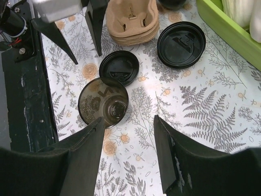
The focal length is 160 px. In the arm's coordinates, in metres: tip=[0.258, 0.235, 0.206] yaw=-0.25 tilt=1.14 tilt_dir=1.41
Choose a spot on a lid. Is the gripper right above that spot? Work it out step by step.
Lid: pixel (119, 68)
Spot straight below the gripper: (148, 132)
Offset right in the image ≈ -0.062 m
Offset up in the image ≈ 0.146 m
Image right, in the arm's axes = (cos(yaw), sin(yaw)) = (cos(-0.25), sin(-0.25)) = (0.969, -0.247)
Image up, in the arm's axes = (-sin(yaw), cos(yaw)) = (0.247, 0.969)
Move = offset right × image right + offset up × image up = -0.062 × (0.969, -0.247) + 0.146 × (0.247, 0.969) = (-0.024, 0.157) m
Target = tip + move = (0.258, 0.235) + (-0.024, 0.157) = (0.234, 0.392) m
Length of the move = √((-0.024)² + 0.157²) = 0.159 m
Lined up (within 0.02 m)? 0.159 ≥ 0.02, so no
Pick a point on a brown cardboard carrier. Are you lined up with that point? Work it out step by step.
Brown cardboard carrier: pixel (132, 20)
Spot straight below the gripper: (148, 132)
Offset right in the image ≈ -0.026 m
Offset up in the image ≈ 0.249 m
Image right, in the arm's axes = (cos(yaw), sin(yaw)) = (cos(-0.25), sin(-0.25)) = (0.969, -0.247)
Image up, in the arm's axes = (-sin(yaw), cos(yaw)) = (0.247, 0.969)
Move = offset right × image right + offset up × image up = -0.026 × (0.969, -0.247) + 0.249 × (0.247, 0.969) = (0.036, 0.248) m
Target = tip + move = (0.258, 0.235) + (0.036, 0.248) = (0.294, 0.483) m
Length of the move = √(0.036² + 0.248²) = 0.251 m
Lined up (within 0.02 m)? 0.251 ≥ 0.02, so no
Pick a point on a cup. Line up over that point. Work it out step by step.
Cup: pixel (103, 102)
Spot straight below the gripper: (148, 132)
Offset right in the image ≈ -0.094 m
Offset up in the image ≈ 0.064 m
Image right, in the arm's axes = (cos(yaw), sin(yaw)) = (cos(-0.25), sin(-0.25)) = (0.969, -0.247)
Image up, in the arm's axes = (-sin(yaw), cos(yaw)) = (0.247, 0.969)
Move = offset right × image right + offset up × image up = -0.094 × (0.969, -0.247) + 0.064 × (0.247, 0.969) = (-0.075, 0.085) m
Target = tip + move = (0.258, 0.235) + (-0.075, 0.085) = (0.183, 0.320) m
Length of the move = √((-0.075)² + 0.085²) = 0.113 m
Lined up before moving (within 0.02 m)? 0.113 ≥ 0.02, so no
